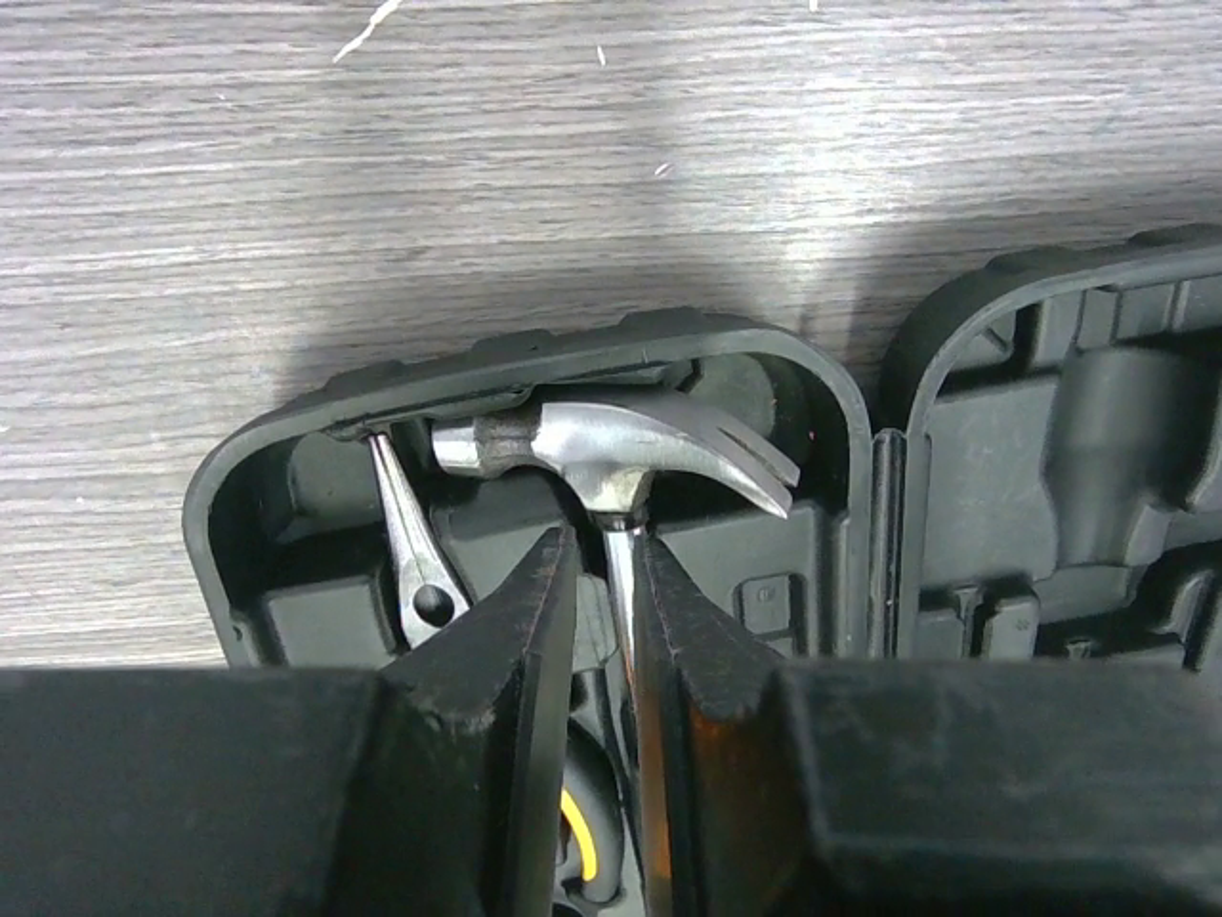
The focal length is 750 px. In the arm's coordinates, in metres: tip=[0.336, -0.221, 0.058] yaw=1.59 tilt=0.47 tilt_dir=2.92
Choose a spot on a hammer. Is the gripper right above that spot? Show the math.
Hammer: at (611, 449)
Where the gripper would land: (589, 523)
Error right in the image ≈ 0.004 m
Error up in the image ≈ 0.019 m
Image right, in the arm's axes = (cos(yaw), sin(yaw)) = (cos(1.59), sin(1.59)) = (-0.019, 1.000)
Image up, in the arm's axes = (-sin(yaw), cos(yaw)) = (-1.000, -0.019)
Move = error right * image right + error up * image up = 0.004 * (-0.019, 1.000) + 0.019 * (-1.000, -0.019) = (-0.019, 0.004) m
New position = tip + move = (0.336, -0.221) + (-0.019, 0.004) = (0.317, -0.217) m
Distance to move = sqrt((-0.019)^2 + 0.004^2) = 0.019 m
Lined up (within 0.02 m)? 0.019 < 0.02, so yes
